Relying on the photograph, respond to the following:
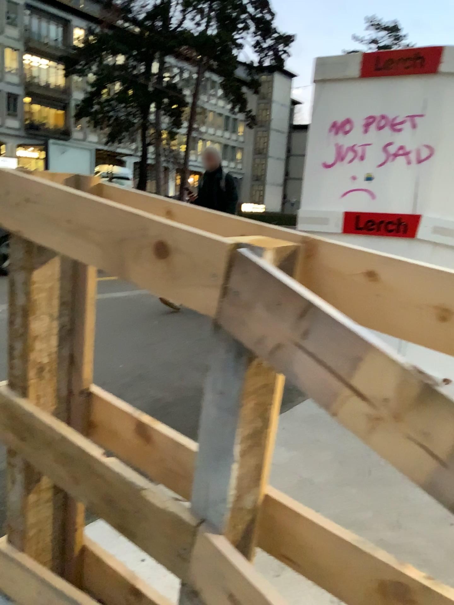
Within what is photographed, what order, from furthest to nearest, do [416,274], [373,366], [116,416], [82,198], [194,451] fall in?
1. [116,416]
2. [194,451]
3. [82,198]
4. [416,274]
5. [373,366]

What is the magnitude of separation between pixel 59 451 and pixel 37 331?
0.92 feet

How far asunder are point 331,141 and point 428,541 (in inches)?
100

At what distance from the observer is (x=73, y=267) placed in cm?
118

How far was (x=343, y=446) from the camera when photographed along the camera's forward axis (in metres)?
2.32

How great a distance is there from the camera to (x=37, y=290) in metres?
1.16

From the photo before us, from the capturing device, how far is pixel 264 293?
2.49 ft

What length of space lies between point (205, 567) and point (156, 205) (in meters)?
0.69

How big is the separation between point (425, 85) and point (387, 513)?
2.46 meters

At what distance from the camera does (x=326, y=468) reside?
7.06ft

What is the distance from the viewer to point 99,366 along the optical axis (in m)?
3.38

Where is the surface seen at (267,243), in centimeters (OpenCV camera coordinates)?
(7, -8, 81)

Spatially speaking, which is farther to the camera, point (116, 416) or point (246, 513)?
point (116, 416)

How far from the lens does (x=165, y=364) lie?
3.39 m

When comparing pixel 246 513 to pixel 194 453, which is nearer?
pixel 246 513

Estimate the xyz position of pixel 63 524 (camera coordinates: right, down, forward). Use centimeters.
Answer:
(-43, 61, 133)

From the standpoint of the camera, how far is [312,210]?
11.8 feet

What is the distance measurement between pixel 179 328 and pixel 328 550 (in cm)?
322

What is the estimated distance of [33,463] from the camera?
1126 millimetres

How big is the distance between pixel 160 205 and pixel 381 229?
2535 millimetres

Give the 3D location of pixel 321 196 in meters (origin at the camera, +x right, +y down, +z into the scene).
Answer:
(0.67, -0.70, 3.53)

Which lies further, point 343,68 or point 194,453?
point 343,68

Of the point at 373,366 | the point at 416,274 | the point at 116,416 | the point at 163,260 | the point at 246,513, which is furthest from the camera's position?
the point at 116,416
